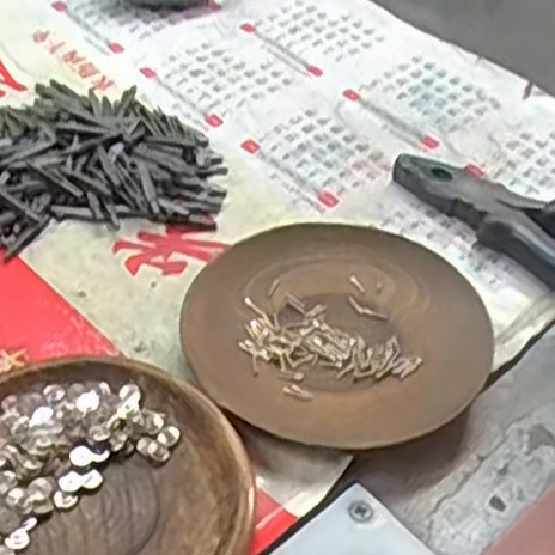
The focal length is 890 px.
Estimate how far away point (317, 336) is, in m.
0.34
